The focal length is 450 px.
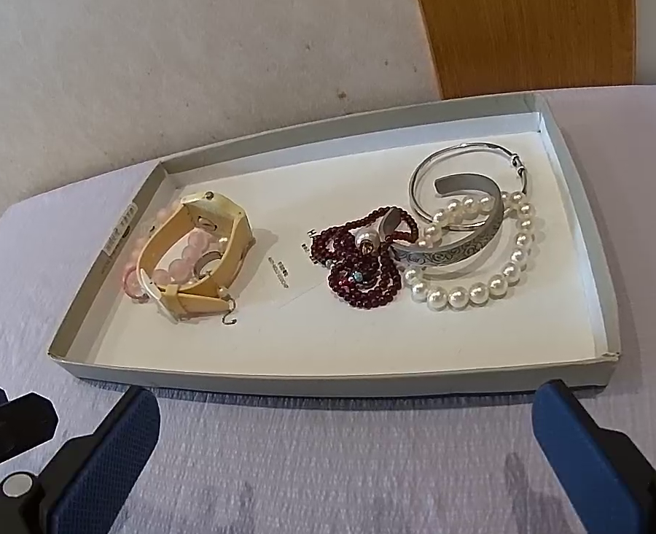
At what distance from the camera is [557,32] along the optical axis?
26.4 cm

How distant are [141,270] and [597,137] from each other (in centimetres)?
29.7

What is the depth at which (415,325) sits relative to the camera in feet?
0.671

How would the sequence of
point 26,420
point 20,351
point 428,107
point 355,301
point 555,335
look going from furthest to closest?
point 20,351 > point 428,107 > point 355,301 > point 555,335 > point 26,420

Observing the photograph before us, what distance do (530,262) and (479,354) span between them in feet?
0.182

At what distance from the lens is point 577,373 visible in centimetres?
14.4

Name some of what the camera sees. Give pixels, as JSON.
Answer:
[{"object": "tray", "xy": [348, 368]}]

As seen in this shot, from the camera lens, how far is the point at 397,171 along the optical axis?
280 mm

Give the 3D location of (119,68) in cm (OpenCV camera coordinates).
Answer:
(-20.4, -19.1, 37.5)

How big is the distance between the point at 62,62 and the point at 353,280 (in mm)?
392

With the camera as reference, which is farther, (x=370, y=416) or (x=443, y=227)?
(x=443, y=227)

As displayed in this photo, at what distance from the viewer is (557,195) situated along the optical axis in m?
0.223

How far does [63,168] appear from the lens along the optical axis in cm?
49.6

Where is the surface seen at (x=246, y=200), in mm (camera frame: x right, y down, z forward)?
(-59, -47, 316)

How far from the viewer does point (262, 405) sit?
0.203m

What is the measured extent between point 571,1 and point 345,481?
0.327 m

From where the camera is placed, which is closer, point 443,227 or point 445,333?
point 445,333

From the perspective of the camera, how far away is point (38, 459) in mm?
220
